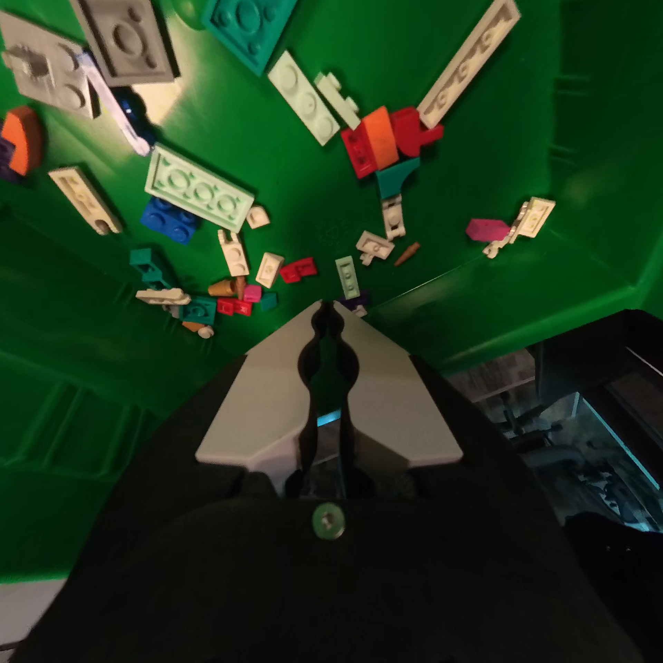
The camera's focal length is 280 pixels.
The image puts the point at [641, 195] at a depth of 3.5 inches.
In the depth comparison of the point at [528, 321] and the point at [103, 65], the closer one is the point at [103, 65].
From the lens, the point at [571, 420] is about 104.5 inches away.
The z-distance from the camera to the point at [439, 217] is 5.0 inches.
The point at [311, 201] has a depth from the camera of 4.4 inches.
